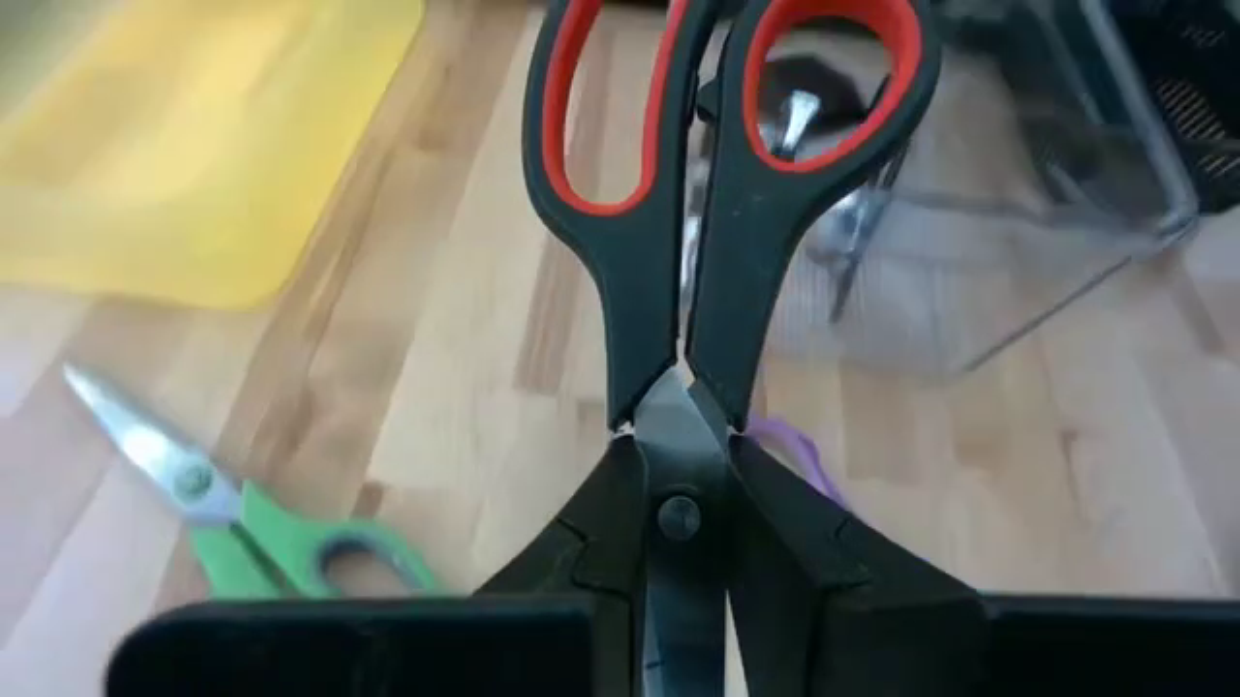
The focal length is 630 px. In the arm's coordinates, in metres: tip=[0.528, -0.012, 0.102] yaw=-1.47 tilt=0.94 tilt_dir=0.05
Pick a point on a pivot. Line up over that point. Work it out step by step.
Pivot: pixel (677, 517)
Going straight down, the gripper lands at: (683, 463)
Error right in the picture ≈ -0.003 m
Error up in the picture ≈ -0.012 m
Picture right, in the arm's axes = (cos(yaw), sin(yaw)) = (cos(-1.47), sin(-1.47)) = (0.101, -0.995)
Picture up, in the arm's axes = (-sin(yaw), cos(yaw)) = (0.995, 0.101)
Move = error right × picture right + error up × picture up = -0.003 × (0.101, -0.995) + (-0.012) × (0.995, 0.101) = (-0.012, 0.002) m
New position = tip + move = (0.528, -0.012) + (-0.012, 0.002) = (0.516, -0.010) m
Distance to move = √((-0.012)² + 0.002²) = 0.012 m
Lined up to begin with (within 0.02 m)? 0.012 < 0.02, so yes
